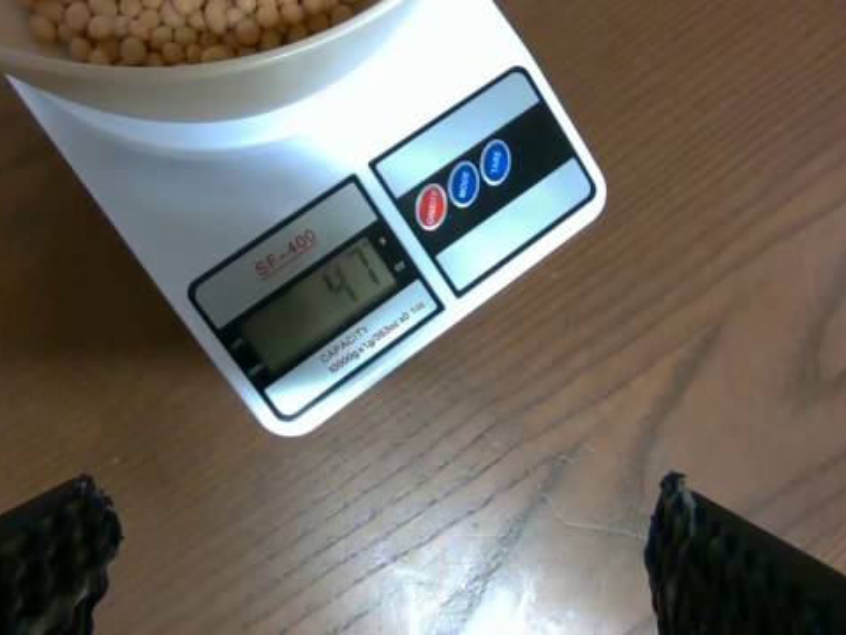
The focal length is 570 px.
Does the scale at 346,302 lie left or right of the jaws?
left
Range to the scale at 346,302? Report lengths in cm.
19.4cm
